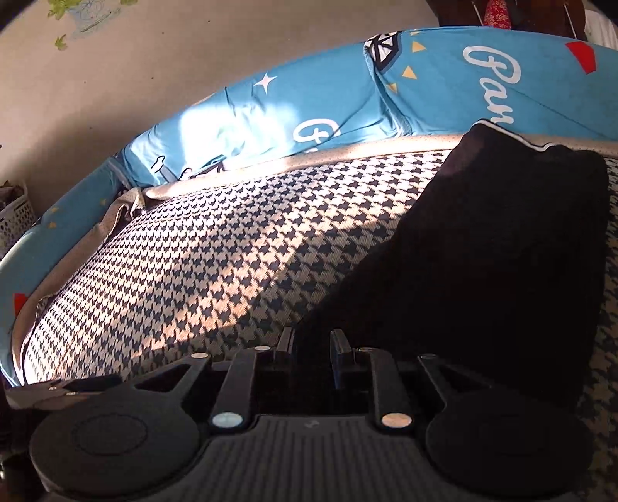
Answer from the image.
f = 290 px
Give me the range from the camera to the spot at pixel [341, 182]. (Unit: cm) Answer in JSON.
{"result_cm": 35.0}

Camera-to-spot at pixel [189, 383] range? (Unit: cm) Answer in JSON.
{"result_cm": 6.8}

Which is nearer in depth, the spot at pixel [258, 246] or the spot at pixel [246, 393]? Answer in JSON.
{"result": "spot at pixel [246, 393]"}

